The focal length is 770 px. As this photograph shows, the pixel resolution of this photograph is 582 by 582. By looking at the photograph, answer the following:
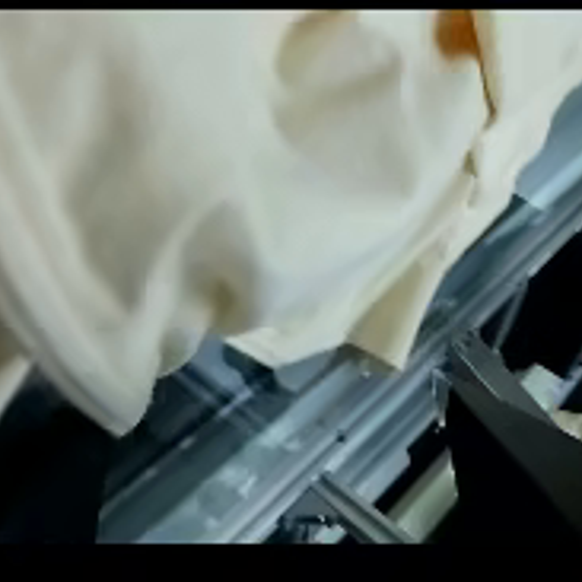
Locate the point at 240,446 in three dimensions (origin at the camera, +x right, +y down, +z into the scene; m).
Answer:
(-0.031, 0.094, 0.462)

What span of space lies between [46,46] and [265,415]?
31.6cm

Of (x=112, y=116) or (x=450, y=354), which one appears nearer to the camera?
(x=112, y=116)

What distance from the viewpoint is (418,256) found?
45.6 cm

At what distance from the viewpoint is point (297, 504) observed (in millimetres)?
531

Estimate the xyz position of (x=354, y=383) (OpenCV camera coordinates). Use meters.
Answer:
(0.046, 0.067, 0.559)

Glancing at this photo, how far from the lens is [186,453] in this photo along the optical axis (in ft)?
1.364

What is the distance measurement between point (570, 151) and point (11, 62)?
0.586 metres

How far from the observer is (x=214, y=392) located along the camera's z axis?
0.406m

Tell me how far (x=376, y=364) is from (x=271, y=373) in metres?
0.080

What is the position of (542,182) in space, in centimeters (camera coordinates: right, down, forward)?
(21.0, -9.1, 64.4)

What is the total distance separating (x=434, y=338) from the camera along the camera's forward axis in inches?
25.33

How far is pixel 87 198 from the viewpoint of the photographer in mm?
221

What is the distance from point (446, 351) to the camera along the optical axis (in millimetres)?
638

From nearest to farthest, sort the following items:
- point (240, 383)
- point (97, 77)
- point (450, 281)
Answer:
point (97, 77) → point (240, 383) → point (450, 281)

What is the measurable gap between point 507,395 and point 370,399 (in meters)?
0.112

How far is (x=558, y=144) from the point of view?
641 millimetres

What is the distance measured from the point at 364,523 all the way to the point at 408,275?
180 mm

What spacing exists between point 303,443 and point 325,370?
0.077 m

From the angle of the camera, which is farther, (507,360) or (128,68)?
(507,360)

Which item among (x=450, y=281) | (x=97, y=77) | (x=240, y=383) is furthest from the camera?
(x=450, y=281)

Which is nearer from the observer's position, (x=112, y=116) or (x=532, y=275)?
(x=112, y=116)

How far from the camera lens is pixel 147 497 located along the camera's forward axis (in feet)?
1.339
